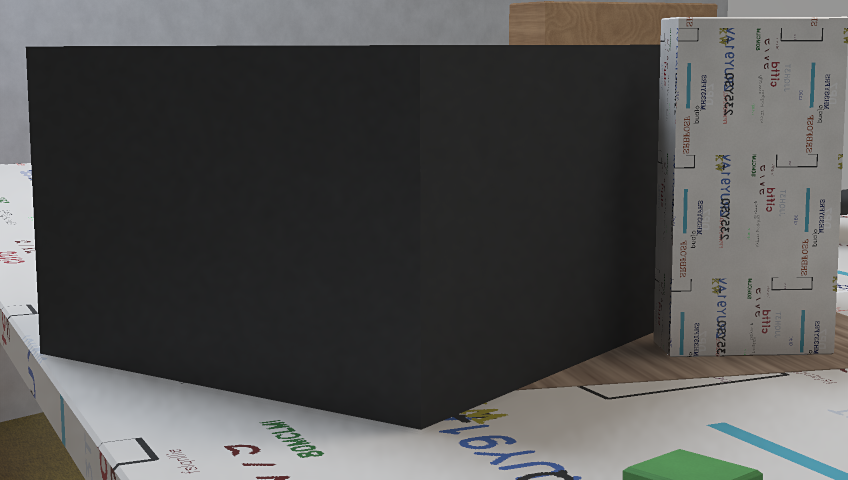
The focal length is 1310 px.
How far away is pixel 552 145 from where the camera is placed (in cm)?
66.0

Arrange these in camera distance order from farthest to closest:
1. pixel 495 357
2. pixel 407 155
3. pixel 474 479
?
1. pixel 495 357
2. pixel 407 155
3. pixel 474 479

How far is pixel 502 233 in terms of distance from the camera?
627mm

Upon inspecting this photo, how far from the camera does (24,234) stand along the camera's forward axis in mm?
1199

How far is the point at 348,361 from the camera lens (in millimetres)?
603

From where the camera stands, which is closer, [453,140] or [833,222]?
[453,140]

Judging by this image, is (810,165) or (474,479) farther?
(810,165)

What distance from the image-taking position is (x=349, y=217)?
0.592 m

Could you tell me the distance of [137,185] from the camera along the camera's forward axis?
669 millimetres

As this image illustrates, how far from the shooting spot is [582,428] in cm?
58.7

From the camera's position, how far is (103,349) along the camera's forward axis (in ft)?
2.294

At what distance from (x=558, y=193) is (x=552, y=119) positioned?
0.039 metres

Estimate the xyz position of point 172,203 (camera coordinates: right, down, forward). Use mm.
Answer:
(-126, -18, 656)

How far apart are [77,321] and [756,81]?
1.273 feet

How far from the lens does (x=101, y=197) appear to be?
68.5cm

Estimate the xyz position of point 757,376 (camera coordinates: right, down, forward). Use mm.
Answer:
(173, 71, 678)

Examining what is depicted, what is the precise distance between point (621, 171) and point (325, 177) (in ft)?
0.665

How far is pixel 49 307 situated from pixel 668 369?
339 mm

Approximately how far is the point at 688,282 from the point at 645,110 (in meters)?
0.105

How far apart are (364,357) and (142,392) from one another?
12.7cm

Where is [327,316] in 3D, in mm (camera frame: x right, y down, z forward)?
(-45, 36, 606)

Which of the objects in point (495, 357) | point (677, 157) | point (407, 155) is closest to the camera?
point (407, 155)
